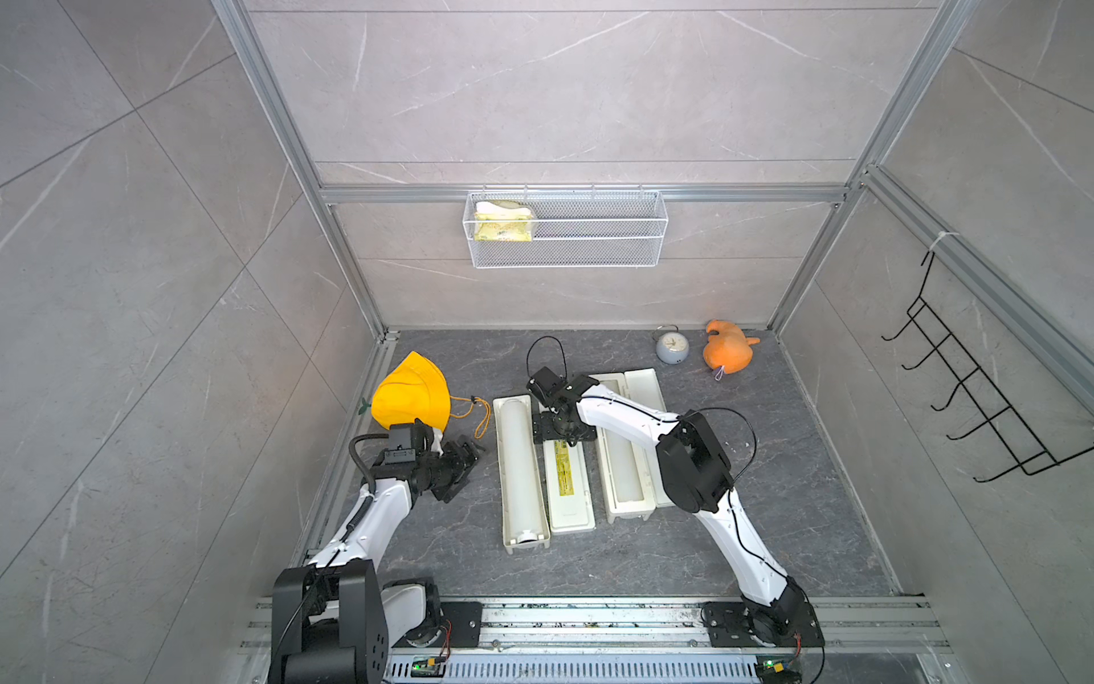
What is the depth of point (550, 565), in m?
0.819
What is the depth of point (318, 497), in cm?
96.1
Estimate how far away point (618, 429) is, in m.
0.674
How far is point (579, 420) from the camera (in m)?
0.742
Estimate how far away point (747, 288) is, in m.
1.158
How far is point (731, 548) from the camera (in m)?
0.628
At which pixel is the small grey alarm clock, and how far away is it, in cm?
(672, 346), 113.2 cm
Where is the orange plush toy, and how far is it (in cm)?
(729, 349), 107.7 cm
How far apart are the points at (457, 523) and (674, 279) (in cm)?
82.0
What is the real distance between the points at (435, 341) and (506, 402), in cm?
35.1
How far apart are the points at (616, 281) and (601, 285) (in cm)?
4.2
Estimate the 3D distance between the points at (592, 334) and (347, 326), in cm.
67.0
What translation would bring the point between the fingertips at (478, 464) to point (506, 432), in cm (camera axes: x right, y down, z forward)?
5.1, -5.7, 7.1
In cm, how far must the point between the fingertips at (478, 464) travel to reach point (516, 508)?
12.1
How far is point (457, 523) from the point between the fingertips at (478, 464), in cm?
13.0
